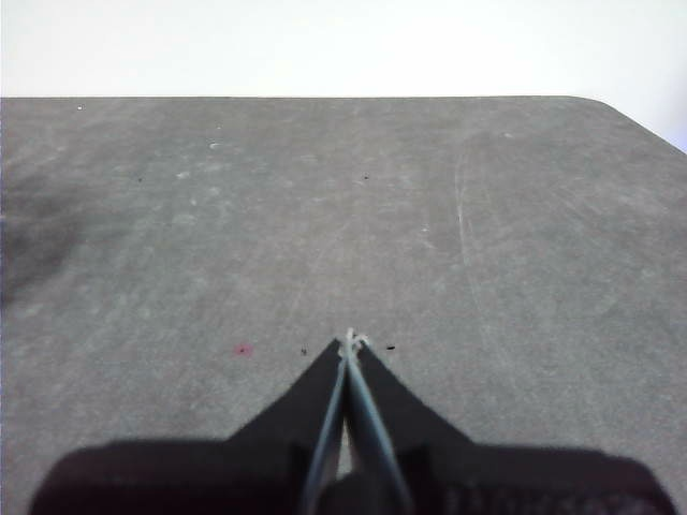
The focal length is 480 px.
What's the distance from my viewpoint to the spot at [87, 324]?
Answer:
~31.2 cm
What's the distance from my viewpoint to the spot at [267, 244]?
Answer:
~39.6 cm
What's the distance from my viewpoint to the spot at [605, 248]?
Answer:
~40.0 cm
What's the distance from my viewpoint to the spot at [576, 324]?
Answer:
~32.2 cm
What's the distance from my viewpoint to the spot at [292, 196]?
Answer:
~46.7 cm
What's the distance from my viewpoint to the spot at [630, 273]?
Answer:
~37.1 cm
